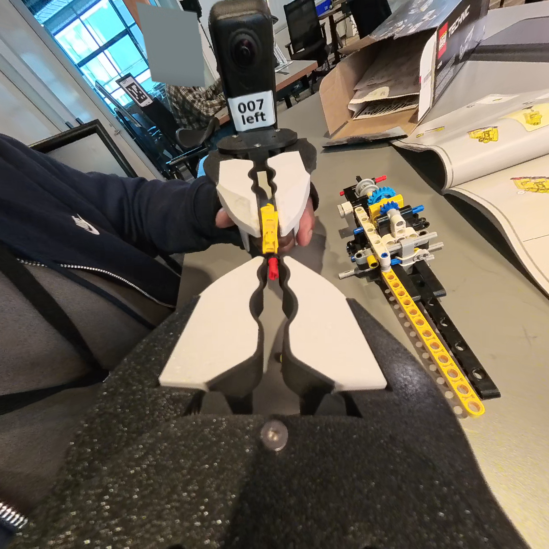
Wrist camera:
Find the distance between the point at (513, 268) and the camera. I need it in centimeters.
17

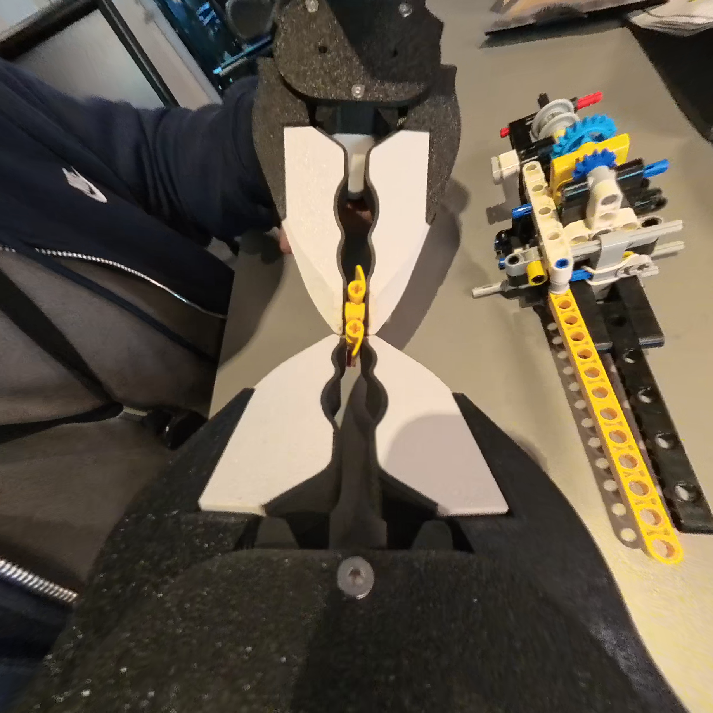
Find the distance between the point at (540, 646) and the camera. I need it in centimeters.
4

